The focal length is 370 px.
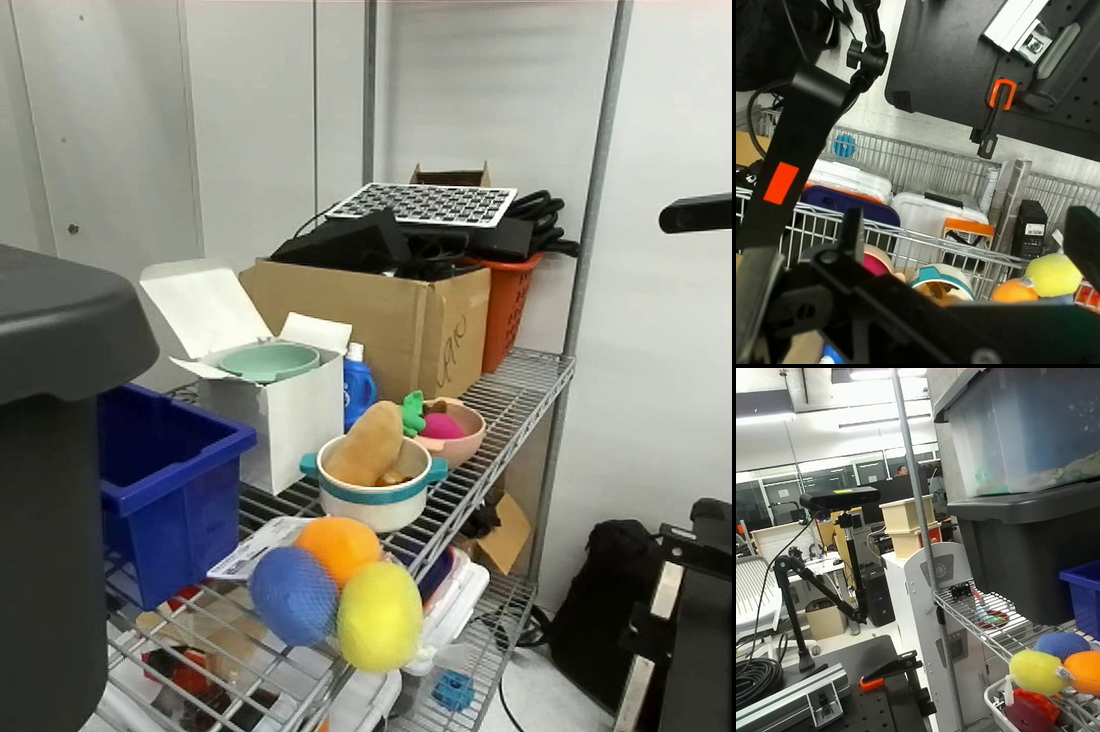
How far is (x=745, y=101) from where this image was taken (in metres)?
1.274

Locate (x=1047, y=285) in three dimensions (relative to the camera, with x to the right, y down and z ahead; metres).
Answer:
(0.203, 0.162, 0.595)

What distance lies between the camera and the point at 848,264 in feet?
0.363

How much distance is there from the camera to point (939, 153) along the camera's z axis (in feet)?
4.112

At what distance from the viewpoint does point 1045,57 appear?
0.479 meters

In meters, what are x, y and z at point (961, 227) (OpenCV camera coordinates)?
(0.124, 0.130, 1.076)

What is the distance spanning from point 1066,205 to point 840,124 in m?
0.850

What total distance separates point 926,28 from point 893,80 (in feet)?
0.272

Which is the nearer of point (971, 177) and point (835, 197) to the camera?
point (835, 197)

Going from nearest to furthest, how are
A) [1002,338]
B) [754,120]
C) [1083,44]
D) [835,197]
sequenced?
[1002,338] < [1083,44] < [835,197] < [754,120]

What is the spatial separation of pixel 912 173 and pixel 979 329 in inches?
48.51

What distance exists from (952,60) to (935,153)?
2.496 feet

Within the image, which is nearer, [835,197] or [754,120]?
[835,197]

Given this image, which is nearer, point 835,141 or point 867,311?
point 867,311

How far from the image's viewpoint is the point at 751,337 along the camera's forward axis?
0.266ft

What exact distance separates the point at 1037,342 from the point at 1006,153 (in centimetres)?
130.3

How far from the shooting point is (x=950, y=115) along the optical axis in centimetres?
54.6

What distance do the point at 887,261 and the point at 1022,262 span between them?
0.247 meters

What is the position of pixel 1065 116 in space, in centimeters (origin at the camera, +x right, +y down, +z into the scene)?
(20.2, -9.0, 52.2)

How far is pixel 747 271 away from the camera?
0.103 m

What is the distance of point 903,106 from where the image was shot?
0.549 m

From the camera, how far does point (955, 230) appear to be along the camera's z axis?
107.3 cm

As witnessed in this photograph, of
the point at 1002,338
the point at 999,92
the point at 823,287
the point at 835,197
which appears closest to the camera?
the point at 1002,338
